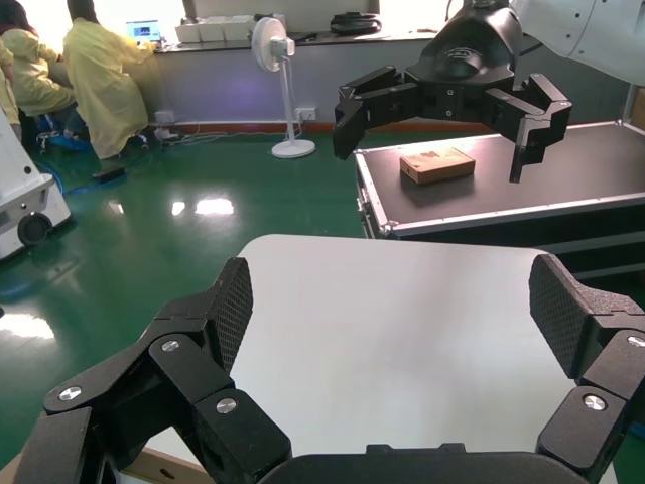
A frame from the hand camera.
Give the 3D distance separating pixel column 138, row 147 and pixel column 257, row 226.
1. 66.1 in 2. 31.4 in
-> 1.
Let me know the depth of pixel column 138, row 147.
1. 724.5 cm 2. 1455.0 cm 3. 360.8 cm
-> 3.
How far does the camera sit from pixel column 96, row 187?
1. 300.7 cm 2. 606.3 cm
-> 1.
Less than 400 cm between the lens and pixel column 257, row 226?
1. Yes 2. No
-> 1.
